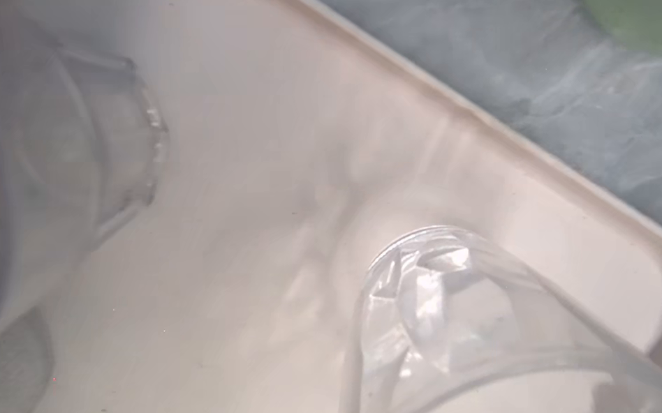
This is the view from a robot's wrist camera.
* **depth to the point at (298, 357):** 18.4 centimeters
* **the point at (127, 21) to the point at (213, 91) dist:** 3.6 centimeters
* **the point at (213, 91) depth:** 16.5 centimeters
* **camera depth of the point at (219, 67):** 16.4 centimeters
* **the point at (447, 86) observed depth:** 16.2 centimeters
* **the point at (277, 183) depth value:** 17.0 centimeters
